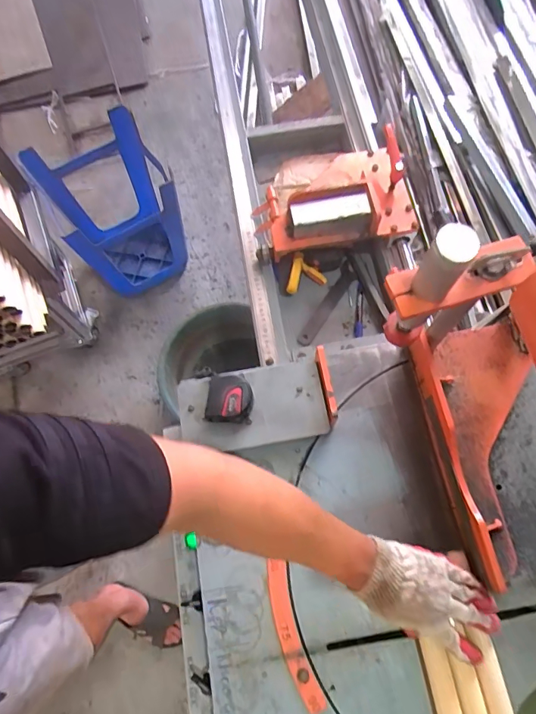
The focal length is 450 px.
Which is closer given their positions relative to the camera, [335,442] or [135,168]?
[335,442]

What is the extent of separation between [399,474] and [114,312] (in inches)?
43.85

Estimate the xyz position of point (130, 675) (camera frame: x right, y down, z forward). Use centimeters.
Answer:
(-33.8, 78.2, 110.4)

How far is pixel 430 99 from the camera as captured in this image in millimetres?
1631

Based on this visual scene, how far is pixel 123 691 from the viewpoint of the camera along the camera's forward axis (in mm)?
1097

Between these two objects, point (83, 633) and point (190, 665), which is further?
point (83, 633)

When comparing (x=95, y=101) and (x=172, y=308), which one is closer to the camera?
(x=172, y=308)

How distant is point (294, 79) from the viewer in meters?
1.767

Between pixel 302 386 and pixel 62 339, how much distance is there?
3.074ft

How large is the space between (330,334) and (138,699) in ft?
3.327

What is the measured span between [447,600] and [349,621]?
137 millimetres

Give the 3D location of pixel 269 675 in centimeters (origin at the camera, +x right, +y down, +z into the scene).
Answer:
(0.2, 38.3, 54.1)

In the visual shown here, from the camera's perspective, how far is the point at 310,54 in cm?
175.8

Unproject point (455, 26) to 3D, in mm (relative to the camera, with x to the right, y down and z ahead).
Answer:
(748, -1320, 1795)

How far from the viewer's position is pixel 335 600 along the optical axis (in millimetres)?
565

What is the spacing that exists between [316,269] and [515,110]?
1.245 m

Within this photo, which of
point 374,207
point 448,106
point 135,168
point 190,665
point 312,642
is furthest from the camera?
point 448,106

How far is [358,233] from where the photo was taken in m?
0.750

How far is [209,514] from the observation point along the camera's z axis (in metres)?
0.349

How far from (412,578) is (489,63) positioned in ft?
6.231

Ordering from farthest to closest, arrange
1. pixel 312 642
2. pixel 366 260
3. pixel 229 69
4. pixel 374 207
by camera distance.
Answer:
pixel 229 69 > pixel 366 260 > pixel 374 207 > pixel 312 642

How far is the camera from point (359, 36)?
190.9 cm

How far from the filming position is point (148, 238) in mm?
1509
